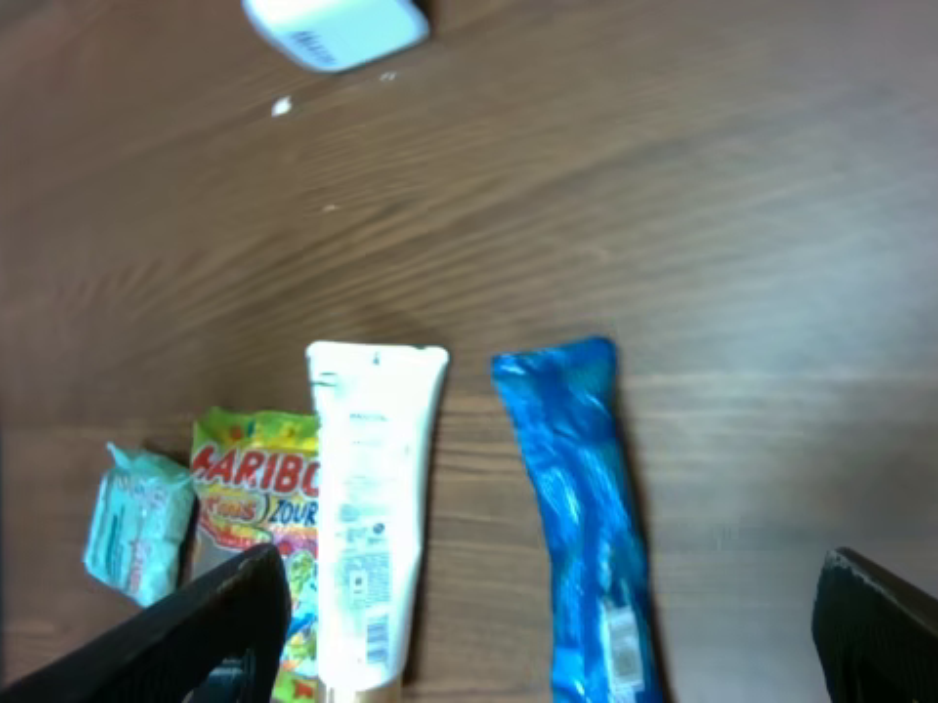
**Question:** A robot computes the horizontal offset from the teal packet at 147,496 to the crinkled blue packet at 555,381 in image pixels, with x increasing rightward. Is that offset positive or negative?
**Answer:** positive

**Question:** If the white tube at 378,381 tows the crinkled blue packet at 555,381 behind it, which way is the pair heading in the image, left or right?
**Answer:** left

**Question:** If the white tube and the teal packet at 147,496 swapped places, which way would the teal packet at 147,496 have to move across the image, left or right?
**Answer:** right

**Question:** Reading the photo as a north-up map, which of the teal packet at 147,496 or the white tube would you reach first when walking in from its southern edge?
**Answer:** the teal packet

